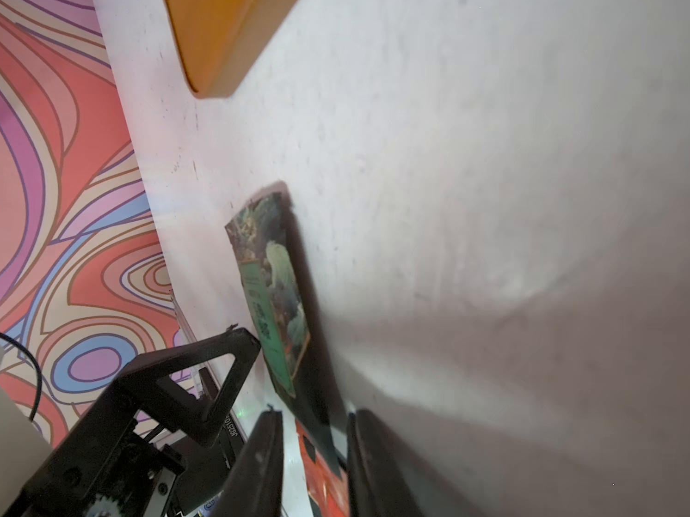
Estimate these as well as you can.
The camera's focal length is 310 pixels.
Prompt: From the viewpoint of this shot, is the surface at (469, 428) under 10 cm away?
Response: yep

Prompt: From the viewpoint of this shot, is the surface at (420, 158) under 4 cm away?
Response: nope

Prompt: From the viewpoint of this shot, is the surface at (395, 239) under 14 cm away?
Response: yep

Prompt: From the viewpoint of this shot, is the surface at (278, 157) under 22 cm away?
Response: yep

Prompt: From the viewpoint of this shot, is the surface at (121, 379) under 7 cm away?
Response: nope

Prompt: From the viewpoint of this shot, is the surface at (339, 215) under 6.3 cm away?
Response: nope

